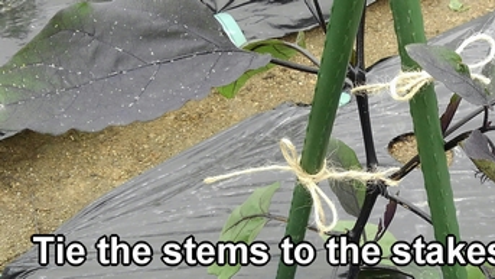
What is the distance between the camera and the hemp twine at (313,181)? Answer: 550 mm
How big is the hemp twine at (313,181) along its longest side? Answer: 118 mm
